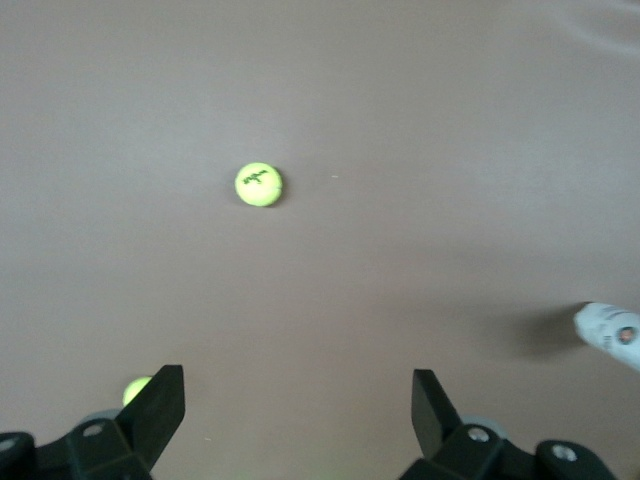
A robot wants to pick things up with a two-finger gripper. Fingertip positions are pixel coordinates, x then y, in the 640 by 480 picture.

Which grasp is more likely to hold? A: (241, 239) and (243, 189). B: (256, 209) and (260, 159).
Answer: B

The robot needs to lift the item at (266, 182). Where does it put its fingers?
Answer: [[256, 211], [263, 157]]

